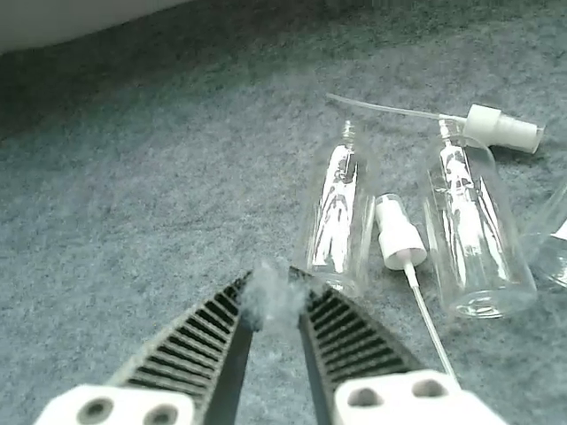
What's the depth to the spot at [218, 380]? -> Roughly 8.7 centimeters
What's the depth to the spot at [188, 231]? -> Roughly 29.5 centimeters
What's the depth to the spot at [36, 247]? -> Roughly 34.3 centimeters
